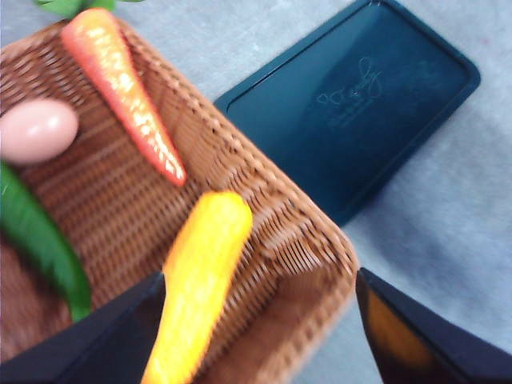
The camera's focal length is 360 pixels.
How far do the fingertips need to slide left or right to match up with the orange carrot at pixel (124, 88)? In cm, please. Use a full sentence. The side-to-side move that centers the gripper on the orange carrot at pixel (124, 88) is 10.4cm to the left.
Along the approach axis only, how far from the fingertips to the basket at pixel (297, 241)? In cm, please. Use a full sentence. Measured along the approach axis, the fingertips are short of the basket at pixel (297, 241) by 13.1cm.
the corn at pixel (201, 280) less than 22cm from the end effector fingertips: yes
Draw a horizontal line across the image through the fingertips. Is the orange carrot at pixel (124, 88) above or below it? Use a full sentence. In the image, the orange carrot at pixel (124, 88) is above the fingertips.
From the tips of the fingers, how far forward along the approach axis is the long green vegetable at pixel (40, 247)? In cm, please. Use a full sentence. In the pointing direction, the distance still to close between the jaws and the long green vegetable at pixel (40, 247) is 11.0cm.
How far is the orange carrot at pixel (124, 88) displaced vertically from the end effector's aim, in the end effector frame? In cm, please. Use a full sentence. In tool coordinates, the vertical delta from the gripper's pointing axis to the orange carrot at pixel (124, 88) is 4.8cm up.
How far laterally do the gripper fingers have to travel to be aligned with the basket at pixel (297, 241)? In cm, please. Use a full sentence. The lateral move that lines the hand up with the basket at pixel (297, 241) is 2.5cm to the right.
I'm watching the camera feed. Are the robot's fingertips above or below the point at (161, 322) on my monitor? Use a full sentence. In the picture, the robot's fingertips are above the point at (161, 322).
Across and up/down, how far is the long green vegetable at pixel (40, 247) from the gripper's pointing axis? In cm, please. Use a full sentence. The alignment correction needed for the long green vegetable at pixel (40, 247) in the tool frame is 14.8cm to the left and 4.8cm down.
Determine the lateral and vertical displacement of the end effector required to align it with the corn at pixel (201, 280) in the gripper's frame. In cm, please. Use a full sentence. The alignment correction needed for the corn at pixel (201, 280) in gripper coordinates is 4.0cm to the left and 6.2cm down.
